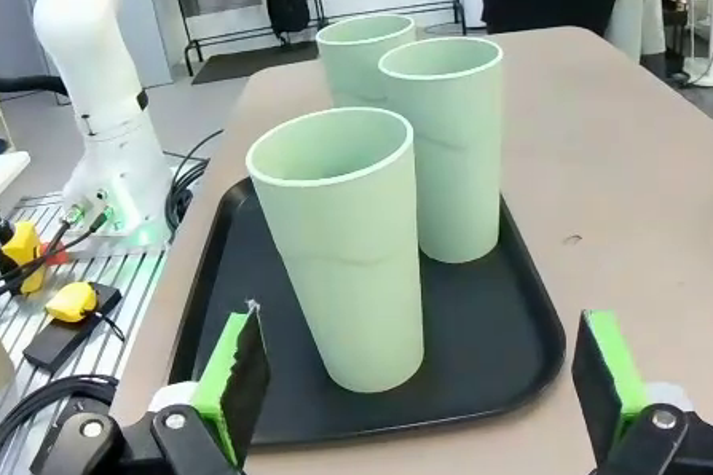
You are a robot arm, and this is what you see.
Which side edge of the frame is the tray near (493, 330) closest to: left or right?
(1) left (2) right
(2)
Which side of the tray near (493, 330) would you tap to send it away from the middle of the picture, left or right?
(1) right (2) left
(2)
